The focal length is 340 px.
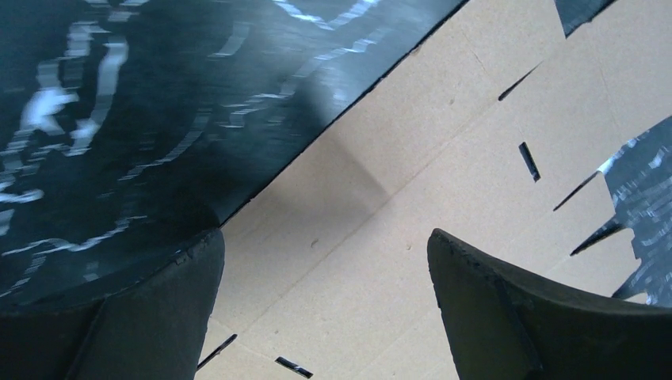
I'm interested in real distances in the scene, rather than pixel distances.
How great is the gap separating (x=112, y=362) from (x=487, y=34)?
17.5cm

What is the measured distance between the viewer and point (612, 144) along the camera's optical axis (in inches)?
8.02

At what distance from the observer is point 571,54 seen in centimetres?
16.7

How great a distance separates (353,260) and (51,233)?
0.427 feet

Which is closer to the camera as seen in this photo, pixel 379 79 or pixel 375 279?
pixel 379 79

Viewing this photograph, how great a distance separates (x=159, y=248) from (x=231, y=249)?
0.098 ft

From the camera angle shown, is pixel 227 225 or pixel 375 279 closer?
pixel 227 225

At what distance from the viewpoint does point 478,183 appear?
183 mm

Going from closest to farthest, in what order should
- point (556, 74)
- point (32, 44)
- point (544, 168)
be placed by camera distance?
point (32, 44) < point (556, 74) < point (544, 168)

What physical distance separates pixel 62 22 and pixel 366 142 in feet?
0.376

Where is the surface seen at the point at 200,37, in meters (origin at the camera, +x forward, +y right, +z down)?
(0.117, -0.045, -0.054)

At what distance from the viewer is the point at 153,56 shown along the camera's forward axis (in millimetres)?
115

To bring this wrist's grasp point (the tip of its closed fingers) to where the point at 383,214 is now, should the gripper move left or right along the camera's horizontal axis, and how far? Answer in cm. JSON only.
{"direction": "right", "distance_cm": 3.0}

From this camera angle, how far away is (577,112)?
0.185 metres

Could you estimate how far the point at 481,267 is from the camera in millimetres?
98

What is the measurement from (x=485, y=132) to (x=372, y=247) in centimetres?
8.1

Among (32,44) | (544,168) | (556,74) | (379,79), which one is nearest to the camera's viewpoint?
(32,44)

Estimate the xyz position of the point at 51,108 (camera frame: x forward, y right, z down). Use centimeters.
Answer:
(11.3, -9.3, -2.8)

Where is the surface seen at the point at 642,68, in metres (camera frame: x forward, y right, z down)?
(0.186, 0.171, -0.068)

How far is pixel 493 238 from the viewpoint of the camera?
0.673 feet

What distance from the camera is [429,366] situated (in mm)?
240

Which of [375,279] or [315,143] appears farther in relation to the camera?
[375,279]

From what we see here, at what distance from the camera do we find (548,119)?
0.593 ft

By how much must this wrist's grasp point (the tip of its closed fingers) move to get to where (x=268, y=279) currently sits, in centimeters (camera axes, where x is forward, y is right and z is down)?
(1.9, -2.8, 2.5)

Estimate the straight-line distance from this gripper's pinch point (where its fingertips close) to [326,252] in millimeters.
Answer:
25

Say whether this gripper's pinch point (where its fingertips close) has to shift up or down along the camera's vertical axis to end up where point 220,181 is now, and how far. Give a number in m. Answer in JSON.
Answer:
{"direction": "up", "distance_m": 0.022}
